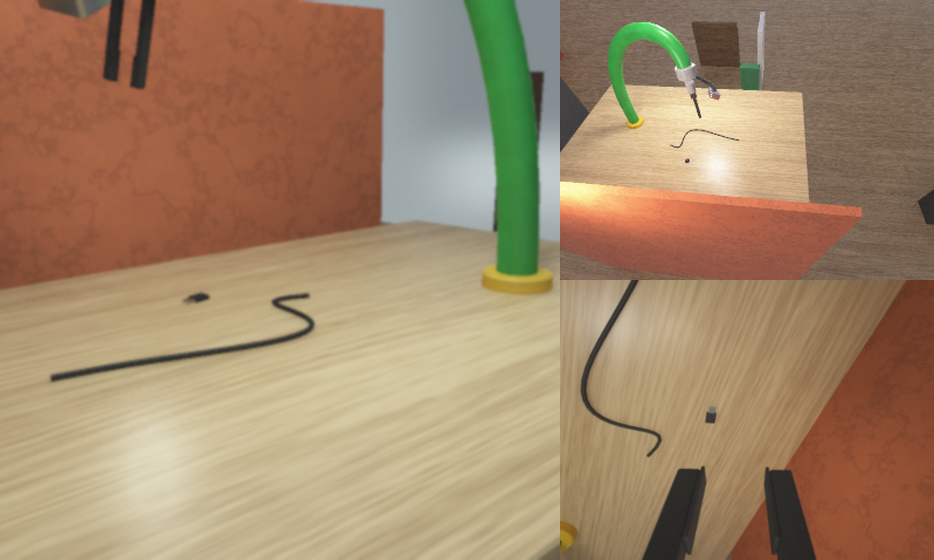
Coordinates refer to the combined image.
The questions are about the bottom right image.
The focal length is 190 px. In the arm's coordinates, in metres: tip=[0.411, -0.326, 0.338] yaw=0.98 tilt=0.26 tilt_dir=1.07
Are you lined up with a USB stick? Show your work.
USB stick: pixel (711, 415)
Going straight down, the gripper lands at: (699, 356)
Gap right in the picture: about 0.011 m
Gap up in the picture: about -0.108 m
Picture right, in the arm's axes = (cos(yaw), sin(yaw)) = (cos(0.98), sin(0.98)) = (0.557, 0.830)
Picture up, in the arm's axes = (-sin(yaw), cos(yaw)) = (-0.830, 0.557)
Move = gap right * picture right + gap up * picture up = 0.011 * (0.557, 0.830) + (-0.108) * (-0.830, 0.557) = (0.096, -0.051) m
New position = tip + move = (0.411, -0.326) + (0.096, -0.051) = (0.507, -0.377) m
Length of the move = sqrt(0.096^2 + (-0.051)^2) = 0.109 m
Lined up (within 0.02 m)? 0.109 >= 0.02, so no
